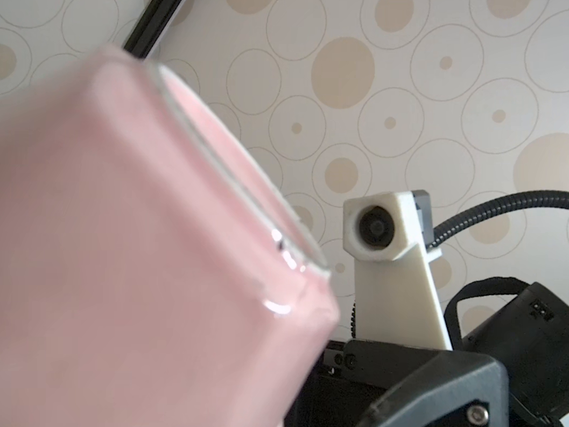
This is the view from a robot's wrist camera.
Need depth of point 406,168 from the camera. I need it in centimetres.
About 62.3cm.
Point 450,151: more than 100cm from the lens or not? True or false?
False.
How much distance separates the camera from point 486,405? I need it in centimetres.
About 13.6cm.
Distance between point 486,405 and point 423,414 please
I need it in centimetres.
About 3.9cm.
Looking from the camera, how much further away is point 157,37 than point 500,116? I need it in centimetres.
About 10.5cm.
Check if point 423,414 is closer to camera than point 432,180. True or false?
True.
How far apart are point 500,116 and point 157,37 in real space, point to point? I need it in centimetres.
About 60.0cm.
